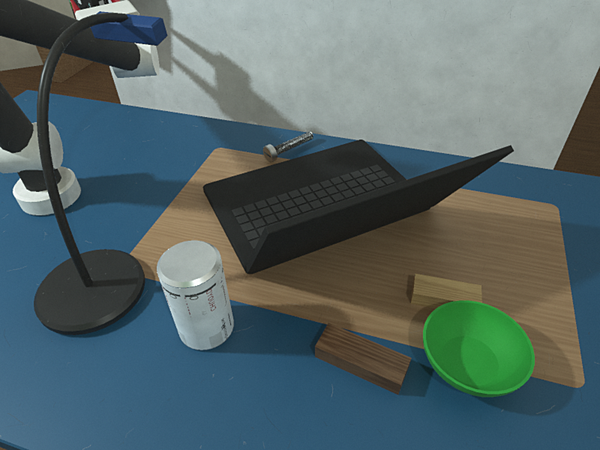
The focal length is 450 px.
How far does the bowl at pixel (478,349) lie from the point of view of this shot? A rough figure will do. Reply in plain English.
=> The bowl at pixel (478,349) is at a depth of 52 centimetres.
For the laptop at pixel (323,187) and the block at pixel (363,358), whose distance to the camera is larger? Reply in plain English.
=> Between the laptop at pixel (323,187) and the block at pixel (363,358), the one lying at greater depth is the laptop.
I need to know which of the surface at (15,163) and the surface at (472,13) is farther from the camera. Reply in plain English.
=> Depth comparison of the surface at (15,163) and the surface at (472,13): the farther is the surface at (472,13).
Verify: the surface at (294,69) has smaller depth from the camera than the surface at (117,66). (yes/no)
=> No.
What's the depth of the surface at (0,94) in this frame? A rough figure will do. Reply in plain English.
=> The surface at (0,94) has a depth from the camera of 57 centimetres.
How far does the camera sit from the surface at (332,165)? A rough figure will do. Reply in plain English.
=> Along the camera's viewing axis, the surface at (332,165) is 77 centimetres out.
